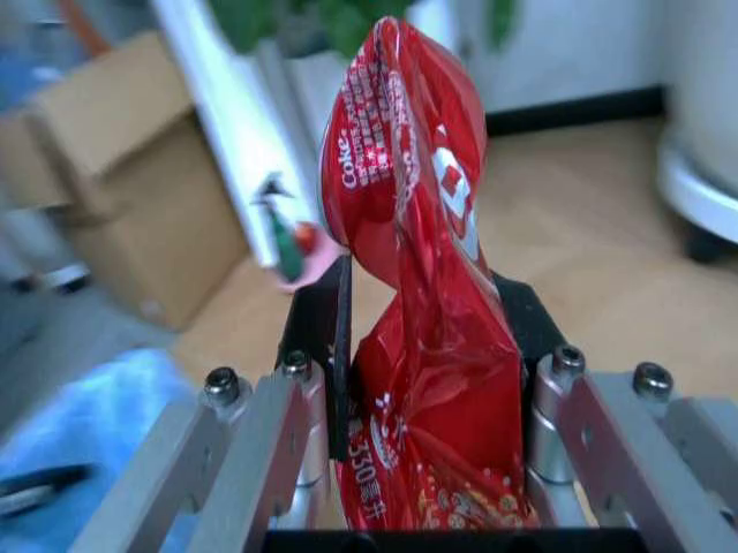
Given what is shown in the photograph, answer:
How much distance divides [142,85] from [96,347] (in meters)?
0.713

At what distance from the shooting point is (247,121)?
98.4 cm

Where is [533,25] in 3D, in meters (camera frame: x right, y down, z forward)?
(0.457, -0.516, 0.992)

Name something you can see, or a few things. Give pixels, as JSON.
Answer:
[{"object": "crushed red can", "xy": [409, 287]}]

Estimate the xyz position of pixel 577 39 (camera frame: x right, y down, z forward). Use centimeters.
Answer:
(55.7, -47.2, 95.8)

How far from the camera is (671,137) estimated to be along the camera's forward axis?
0.676 meters

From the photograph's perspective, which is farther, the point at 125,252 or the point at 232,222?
the point at 232,222

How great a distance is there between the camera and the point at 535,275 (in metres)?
0.748

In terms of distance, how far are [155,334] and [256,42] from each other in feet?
2.862

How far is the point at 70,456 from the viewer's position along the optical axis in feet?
1.050

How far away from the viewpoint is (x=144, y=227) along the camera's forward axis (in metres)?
0.998

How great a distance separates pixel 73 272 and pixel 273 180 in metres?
1.148

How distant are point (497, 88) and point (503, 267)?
0.535 m

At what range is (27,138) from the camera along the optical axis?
0.848 meters

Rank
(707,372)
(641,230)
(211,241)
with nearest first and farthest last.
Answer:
(707,372), (641,230), (211,241)

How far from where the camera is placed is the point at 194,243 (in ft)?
3.647

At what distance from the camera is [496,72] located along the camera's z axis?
109.4cm

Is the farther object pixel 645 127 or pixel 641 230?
pixel 645 127
